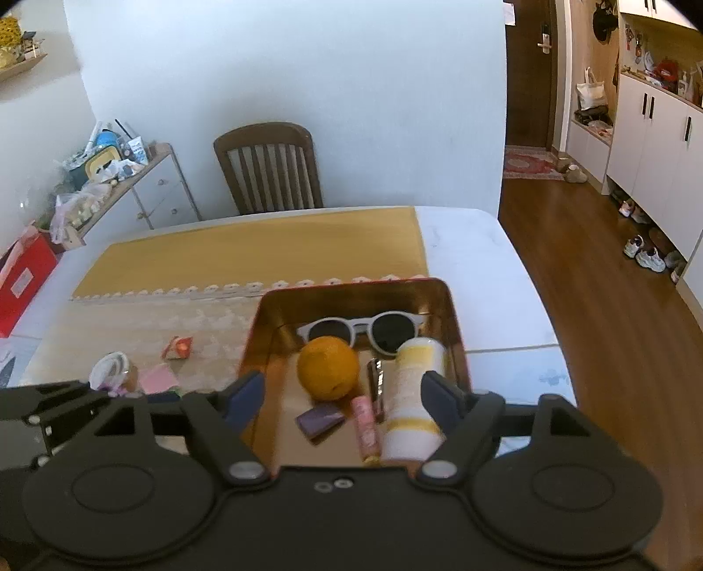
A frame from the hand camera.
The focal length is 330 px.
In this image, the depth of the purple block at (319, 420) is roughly 255 millimeters.
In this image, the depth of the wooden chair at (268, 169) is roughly 1123 millimeters.
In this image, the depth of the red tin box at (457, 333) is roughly 252 millimeters.
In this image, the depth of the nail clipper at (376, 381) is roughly 280 millimeters.
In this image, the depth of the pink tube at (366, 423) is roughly 247 millimeters.
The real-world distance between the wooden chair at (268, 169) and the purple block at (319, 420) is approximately 1079 millimeters.
